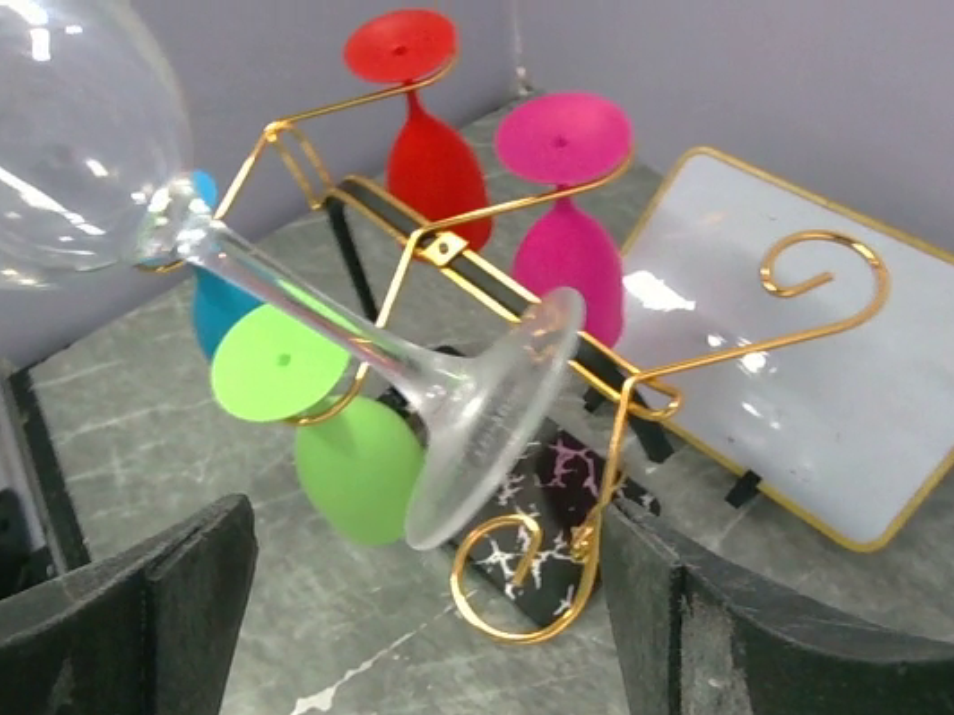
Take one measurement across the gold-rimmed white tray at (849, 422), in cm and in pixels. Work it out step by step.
Actual span: about 20.8 cm
Edges: (722, 460), (879, 225)
Apparent span = sqrt((879 - 722)^2 + (460 - 225)^2) = 283 px
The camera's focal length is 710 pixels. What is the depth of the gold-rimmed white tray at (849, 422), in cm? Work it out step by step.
Distance = focal length * actual span / apparent span = 710 * 20.8 / 283 = 52.2 cm
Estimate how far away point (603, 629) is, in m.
0.54
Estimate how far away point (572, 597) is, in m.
0.53
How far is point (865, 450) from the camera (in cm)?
51.1
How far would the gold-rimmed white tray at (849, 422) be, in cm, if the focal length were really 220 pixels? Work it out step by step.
Distance = focal length * actual span / apparent span = 220 * 20.8 / 283 = 16.2 cm
